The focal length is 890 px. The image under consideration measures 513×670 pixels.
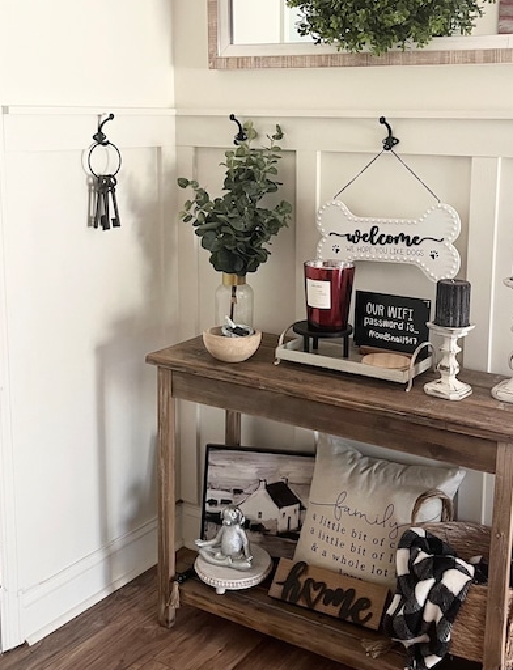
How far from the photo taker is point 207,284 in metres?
2.65

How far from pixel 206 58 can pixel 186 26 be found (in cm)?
11

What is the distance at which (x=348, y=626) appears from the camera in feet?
7.34

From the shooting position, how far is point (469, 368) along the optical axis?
2213mm

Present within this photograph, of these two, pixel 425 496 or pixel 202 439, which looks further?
pixel 202 439

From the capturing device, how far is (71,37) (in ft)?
7.35

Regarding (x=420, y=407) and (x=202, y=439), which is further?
(x=202, y=439)

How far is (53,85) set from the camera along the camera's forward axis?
7.28 feet

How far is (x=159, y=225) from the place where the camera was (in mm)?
2619

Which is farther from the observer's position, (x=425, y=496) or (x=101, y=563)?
(x=101, y=563)

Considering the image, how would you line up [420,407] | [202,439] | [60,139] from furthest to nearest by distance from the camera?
[202,439]
[60,139]
[420,407]

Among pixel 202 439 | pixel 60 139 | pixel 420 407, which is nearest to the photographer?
pixel 420 407

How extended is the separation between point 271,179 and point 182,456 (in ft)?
3.14

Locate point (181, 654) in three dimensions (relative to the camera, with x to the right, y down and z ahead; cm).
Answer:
(-19, 82, 237)

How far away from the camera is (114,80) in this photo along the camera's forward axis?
2381 millimetres

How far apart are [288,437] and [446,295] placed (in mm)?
830

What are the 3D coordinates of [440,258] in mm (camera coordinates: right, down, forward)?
(441, -184, 2112)

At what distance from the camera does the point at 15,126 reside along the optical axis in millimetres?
2125

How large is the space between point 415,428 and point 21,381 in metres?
1.00

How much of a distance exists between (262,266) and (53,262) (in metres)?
0.59

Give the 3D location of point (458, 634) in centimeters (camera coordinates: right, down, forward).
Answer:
(44, 64, 196)

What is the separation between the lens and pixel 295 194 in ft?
7.87

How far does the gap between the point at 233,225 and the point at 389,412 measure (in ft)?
2.10
